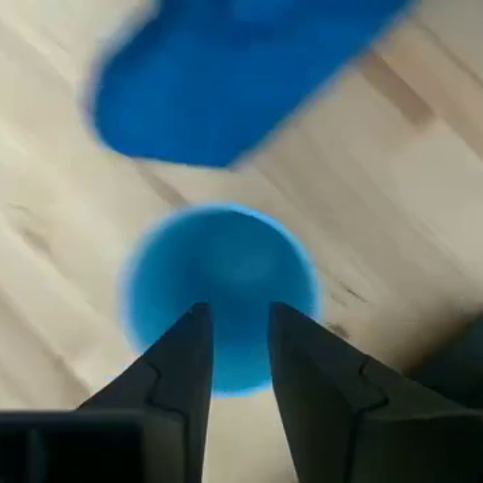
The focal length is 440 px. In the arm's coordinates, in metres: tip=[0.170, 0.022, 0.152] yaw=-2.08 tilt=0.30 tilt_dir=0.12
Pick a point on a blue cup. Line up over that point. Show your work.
Blue cup: pixel (232, 275)
Going straight down, the gripper lands at: (270, 245)
Error right in the image: about -0.022 m
Error up in the image: about -0.017 m
Image right, in the arm's axes = (cos(yaw), sin(yaw)) = (cos(-2.08), sin(-2.08)) = (-0.487, -0.873)
Image up, in the arm's axes = (-sin(yaw), cos(yaw)) = (0.873, -0.487)
Move = error right * image right + error up * image up = -0.022 * (-0.487, -0.873) + (-0.017) * (0.873, -0.487) = (-0.004, 0.027) m
Target = tip + move = (0.170, 0.022) + (-0.004, 0.027) = (0.166, 0.049) m
Distance to move = sqrt((-0.004)^2 + 0.027^2) = 0.027 m
Already lined up (within 0.02 m)? 0.027 >= 0.02, so no
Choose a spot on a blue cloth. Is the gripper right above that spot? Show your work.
Blue cloth: pixel (222, 65)
Going straight down, the gripper lands at: (270, 245)
Error right in the image: about -0.028 m
Error up in the image: about 0.104 m
Image right, in the arm's axes = (cos(yaw), sin(yaw)) = (cos(-2.08), sin(-2.08)) = (-0.487, -0.873)
Image up, in the arm's axes = (-sin(yaw), cos(yaw)) = (0.873, -0.487)
Move = error right * image right + error up * image up = -0.028 * (-0.487, -0.873) + 0.104 * (0.873, -0.487) = (0.104, -0.026) m
Target = tip + move = (0.170, 0.022) + (0.104, -0.026) = (0.274, -0.004) m
Distance to move = sqrt(0.104^2 + (-0.026)^2) = 0.107 m
Lined up (within 0.02 m)? 0.107 >= 0.02, so no
